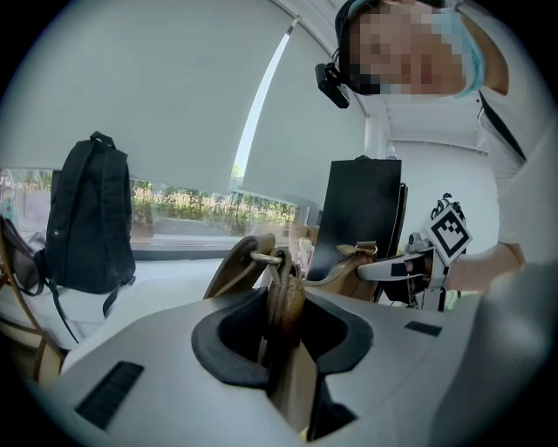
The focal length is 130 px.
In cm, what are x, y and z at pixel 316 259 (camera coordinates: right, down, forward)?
(19.7, 20.7, 69.4)

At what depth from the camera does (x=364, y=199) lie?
0.534 meters

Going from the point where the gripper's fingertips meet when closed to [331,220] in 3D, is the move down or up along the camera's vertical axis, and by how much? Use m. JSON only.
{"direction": "up", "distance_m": 0.062}

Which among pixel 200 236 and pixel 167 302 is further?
pixel 200 236

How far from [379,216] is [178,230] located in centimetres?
101.8

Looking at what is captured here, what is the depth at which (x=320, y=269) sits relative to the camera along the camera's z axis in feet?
2.185

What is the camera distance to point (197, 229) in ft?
2.316

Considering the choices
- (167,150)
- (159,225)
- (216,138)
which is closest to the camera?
(167,150)

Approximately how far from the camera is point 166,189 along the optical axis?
21.31 inches

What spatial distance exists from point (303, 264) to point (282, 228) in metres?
0.425

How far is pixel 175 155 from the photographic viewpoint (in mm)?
417

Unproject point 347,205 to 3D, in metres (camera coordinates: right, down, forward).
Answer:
(0.327, -0.080, 0.595)

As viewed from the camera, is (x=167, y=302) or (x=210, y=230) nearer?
(x=167, y=302)

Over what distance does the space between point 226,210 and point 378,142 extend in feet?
7.738

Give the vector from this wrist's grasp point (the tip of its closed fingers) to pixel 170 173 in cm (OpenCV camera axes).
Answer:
(-45.6, -25.3, 31.7)

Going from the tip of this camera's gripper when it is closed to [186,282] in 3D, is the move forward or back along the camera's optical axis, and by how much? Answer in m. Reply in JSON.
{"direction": "forward", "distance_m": 0.188}

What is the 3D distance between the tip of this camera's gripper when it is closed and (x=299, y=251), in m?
0.731

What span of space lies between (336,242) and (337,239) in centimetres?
1.6

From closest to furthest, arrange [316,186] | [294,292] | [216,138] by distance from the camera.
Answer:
[294,292] < [216,138] < [316,186]

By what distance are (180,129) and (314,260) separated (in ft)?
2.929

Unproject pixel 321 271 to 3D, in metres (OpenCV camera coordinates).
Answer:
(0.220, 0.266, 0.660)

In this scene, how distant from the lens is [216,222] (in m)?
0.771

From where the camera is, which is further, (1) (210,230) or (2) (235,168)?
(1) (210,230)

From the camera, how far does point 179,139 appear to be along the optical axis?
1.316 ft

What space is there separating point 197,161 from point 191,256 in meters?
0.466

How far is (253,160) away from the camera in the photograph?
613 millimetres

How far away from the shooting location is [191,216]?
66.3 centimetres
